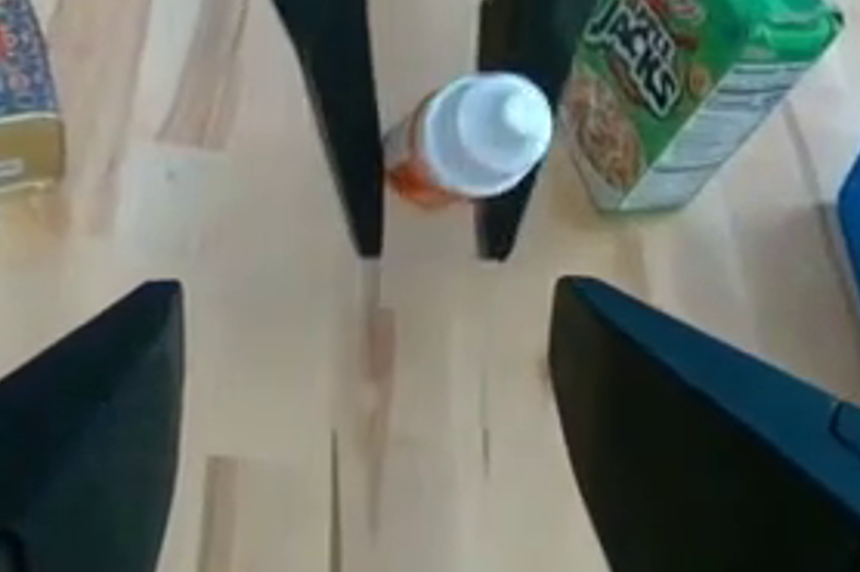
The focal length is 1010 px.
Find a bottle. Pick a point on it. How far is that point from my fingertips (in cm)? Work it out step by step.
Where the fingertips would meet: at (393, 332), depth ≈ 10.9 cm
Bottle: at (462, 137), depth ≈ 14.4 cm
Ahead = object depth - fingertip depth = 14.4 - 10.9 = 3.5 cm
Right of the fingertips ≈ 1.3 cm
Down from the fingertips ≈ -2.2 cm
Straight-line distance = √(ahead² + right² + down²) = √(3.5² + 1.3² + (-2.2)²) = 4.3 cm
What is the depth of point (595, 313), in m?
0.094
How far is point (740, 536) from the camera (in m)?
0.070
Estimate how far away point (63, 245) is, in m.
0.382
